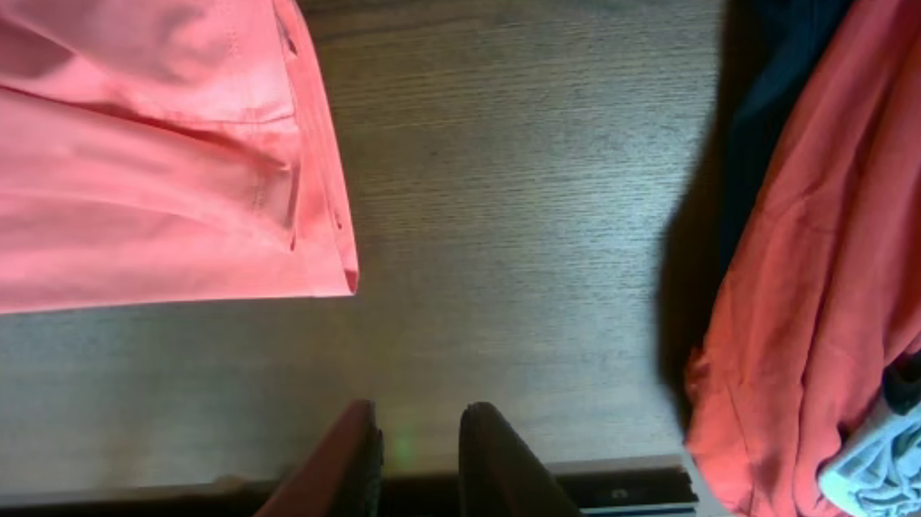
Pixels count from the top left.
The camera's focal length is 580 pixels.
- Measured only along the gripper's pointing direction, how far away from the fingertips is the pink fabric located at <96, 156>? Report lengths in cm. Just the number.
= 17.2
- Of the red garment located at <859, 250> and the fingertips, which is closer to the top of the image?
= The red garment located at <859, 250>.
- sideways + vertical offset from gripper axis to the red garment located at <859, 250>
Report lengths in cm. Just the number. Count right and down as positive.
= [17.6, 3.4]
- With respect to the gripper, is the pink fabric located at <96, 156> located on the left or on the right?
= left
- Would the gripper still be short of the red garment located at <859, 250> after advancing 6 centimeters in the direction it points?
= Yes.
